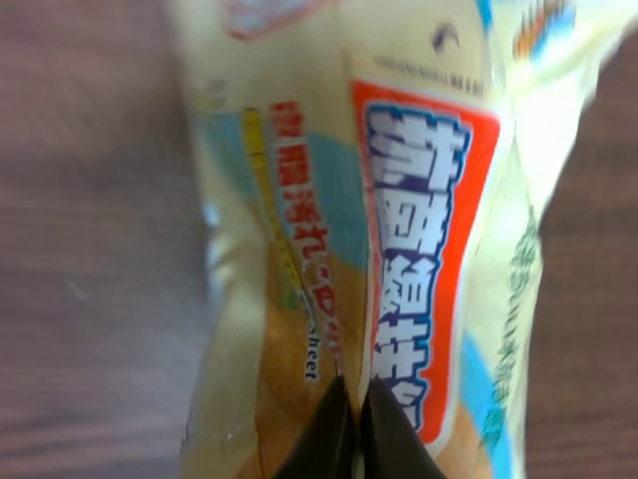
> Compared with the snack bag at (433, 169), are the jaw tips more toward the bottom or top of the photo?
Bottom.
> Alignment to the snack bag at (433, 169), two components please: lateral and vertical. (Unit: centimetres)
Right: 1.8 cm and up: 4.2 cm.
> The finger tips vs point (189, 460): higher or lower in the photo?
Higher.
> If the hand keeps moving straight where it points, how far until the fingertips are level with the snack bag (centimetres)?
3.4 cm.
